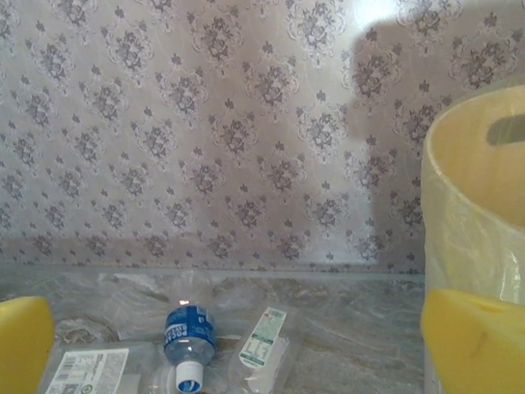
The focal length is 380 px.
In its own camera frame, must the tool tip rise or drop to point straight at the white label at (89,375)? down
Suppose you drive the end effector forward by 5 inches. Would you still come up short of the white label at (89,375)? Yes
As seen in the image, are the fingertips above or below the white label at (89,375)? Above
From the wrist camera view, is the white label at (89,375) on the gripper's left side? Yes
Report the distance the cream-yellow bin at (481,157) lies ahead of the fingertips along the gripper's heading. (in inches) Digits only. 9.6
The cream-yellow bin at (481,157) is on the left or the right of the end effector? right
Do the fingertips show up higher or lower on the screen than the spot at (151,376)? Higher
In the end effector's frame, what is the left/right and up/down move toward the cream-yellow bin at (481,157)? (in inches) right: 9.0, then down: 2.6
